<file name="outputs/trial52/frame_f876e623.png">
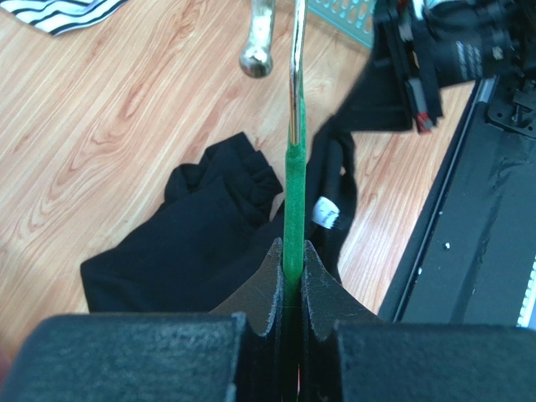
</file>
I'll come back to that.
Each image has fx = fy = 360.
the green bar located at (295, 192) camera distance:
0.114 metres
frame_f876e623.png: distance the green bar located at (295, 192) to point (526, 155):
0.432 metres
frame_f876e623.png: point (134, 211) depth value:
0.411 metres
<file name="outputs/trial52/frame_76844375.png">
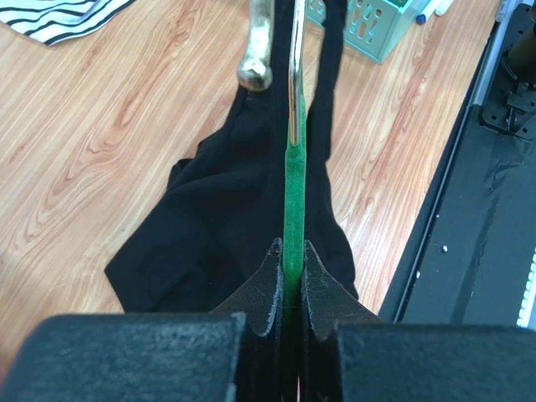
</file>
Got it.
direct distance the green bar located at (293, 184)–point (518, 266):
0.392 metres
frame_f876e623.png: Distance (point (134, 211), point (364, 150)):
0.270 metres
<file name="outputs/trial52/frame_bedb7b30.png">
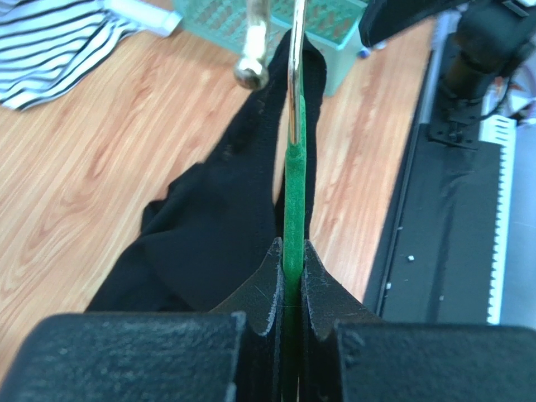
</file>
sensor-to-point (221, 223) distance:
0.369 metres
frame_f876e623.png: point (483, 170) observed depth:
0.413 metres
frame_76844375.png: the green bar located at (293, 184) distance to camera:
0.113 metres
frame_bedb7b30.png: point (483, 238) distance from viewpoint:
0.420 metres
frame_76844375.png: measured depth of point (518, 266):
0.383 metres
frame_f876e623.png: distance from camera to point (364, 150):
0.425 metres
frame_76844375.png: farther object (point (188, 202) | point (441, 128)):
point (441, 128)
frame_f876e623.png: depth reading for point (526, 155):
0.415 metres
